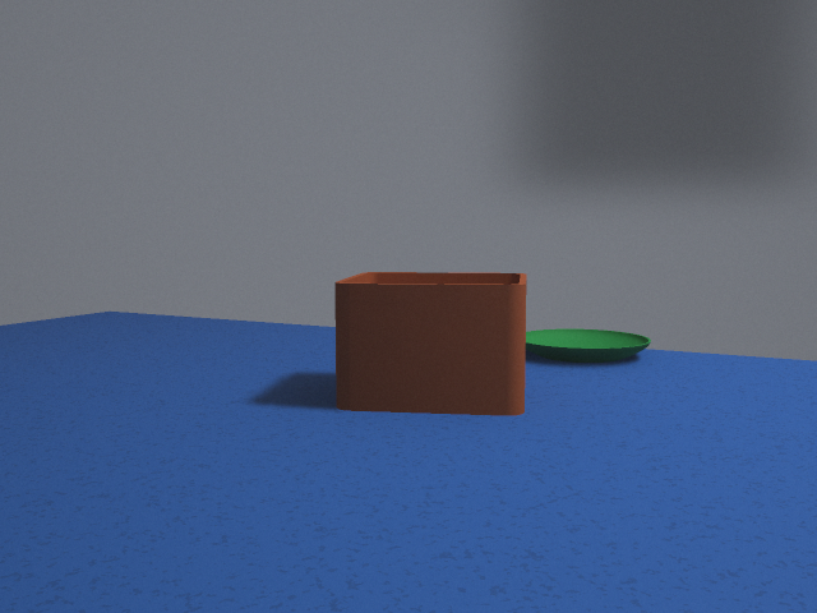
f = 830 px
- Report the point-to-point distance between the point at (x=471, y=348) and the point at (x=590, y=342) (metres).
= 0.409
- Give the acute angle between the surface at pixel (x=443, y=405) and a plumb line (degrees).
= 0
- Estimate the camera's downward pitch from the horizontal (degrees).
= 6
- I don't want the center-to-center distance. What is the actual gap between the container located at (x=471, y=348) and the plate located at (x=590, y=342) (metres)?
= 0.108
